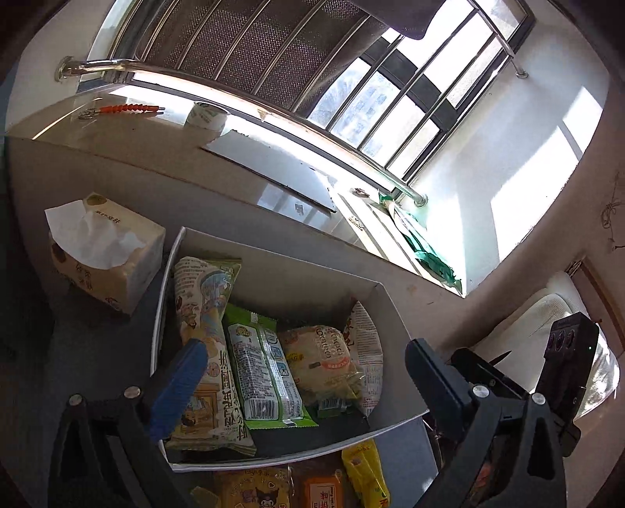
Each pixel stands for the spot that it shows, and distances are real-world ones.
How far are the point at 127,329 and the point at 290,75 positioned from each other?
704mm

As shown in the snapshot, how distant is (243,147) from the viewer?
17.58 inches

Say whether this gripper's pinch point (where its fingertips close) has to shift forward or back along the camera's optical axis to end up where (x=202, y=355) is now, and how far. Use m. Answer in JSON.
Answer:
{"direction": "back", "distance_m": 0.035}

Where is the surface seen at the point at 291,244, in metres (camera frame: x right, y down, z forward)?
(-0.025, -0.041, 0.368)

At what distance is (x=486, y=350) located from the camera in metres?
0.64

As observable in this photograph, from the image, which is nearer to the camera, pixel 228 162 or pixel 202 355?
pixel 202 355

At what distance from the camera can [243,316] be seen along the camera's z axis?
266 mm

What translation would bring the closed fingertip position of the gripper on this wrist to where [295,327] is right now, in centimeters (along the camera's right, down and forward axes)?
(-1.9, 5.2, 23.4)

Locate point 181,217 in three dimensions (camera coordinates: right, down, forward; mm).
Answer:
(-174, -73, 293)

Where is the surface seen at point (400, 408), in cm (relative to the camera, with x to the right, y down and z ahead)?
(12.4, 18.5, 26.8)

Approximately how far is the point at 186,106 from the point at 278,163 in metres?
0.36

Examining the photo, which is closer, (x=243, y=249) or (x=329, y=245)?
(x=243, y=249)

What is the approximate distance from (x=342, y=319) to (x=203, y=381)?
10.20 inches

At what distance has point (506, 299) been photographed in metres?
0.73

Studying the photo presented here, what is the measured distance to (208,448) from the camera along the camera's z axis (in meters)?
0.14

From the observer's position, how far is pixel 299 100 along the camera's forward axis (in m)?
0.57

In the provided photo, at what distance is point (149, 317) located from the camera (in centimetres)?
24.1

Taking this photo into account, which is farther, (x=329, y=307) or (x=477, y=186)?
(x=477, y=186)

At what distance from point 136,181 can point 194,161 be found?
10.0 centimetres

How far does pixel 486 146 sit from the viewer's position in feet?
2.04

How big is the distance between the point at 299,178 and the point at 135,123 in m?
0.36

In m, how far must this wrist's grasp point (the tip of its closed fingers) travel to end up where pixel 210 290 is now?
0.10

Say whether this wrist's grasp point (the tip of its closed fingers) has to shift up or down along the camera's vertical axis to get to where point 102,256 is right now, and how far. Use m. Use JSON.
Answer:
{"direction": "up", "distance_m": 0.049}

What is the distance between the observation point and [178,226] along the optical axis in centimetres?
29.9

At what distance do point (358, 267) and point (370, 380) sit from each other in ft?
0.71

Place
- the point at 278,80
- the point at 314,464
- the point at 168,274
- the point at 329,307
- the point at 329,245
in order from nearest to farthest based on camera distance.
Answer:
the point at 168,274
the point at 314,464
the point at 329,307
the point at 329,245
the point at 278,80

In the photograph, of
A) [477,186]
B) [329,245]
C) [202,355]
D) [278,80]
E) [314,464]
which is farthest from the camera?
[477,186]
